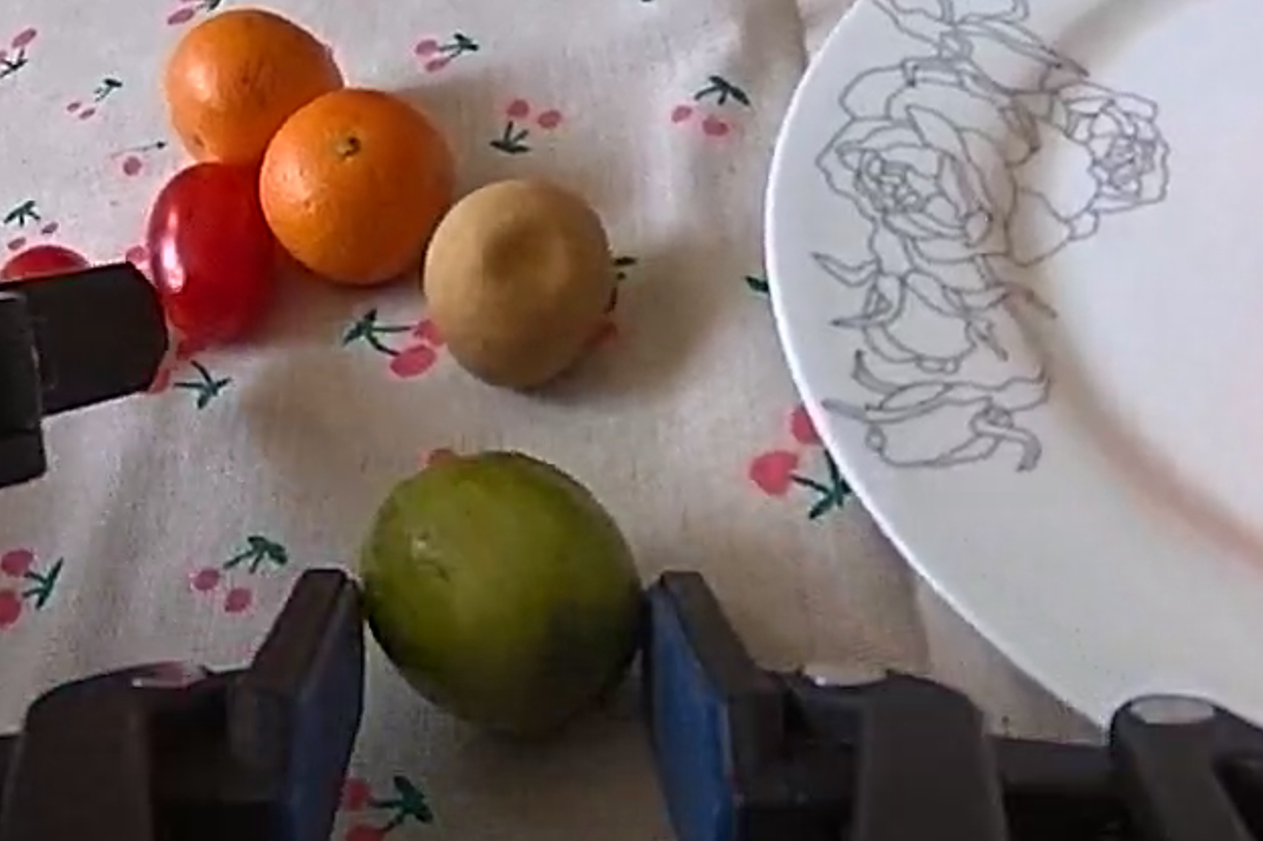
- With the gripper fingers opening to 40 millimetres, is the green fruit at [497, 578] too wide to fit between them? Reply YES or NO.
- NO
- To place the white plate at [1061, 177] at the horizontal centre of the image, should we move it left or right?
- left
- Where the green fruit at [497, 578] currently is, that's where the white plate at [1061, 177] should go; what's the move in the camera's left/right, up/down and forward/back directions? No need to be exact.
- 80 millimetres left, then 40 millimetres down, then 69 millimetres back
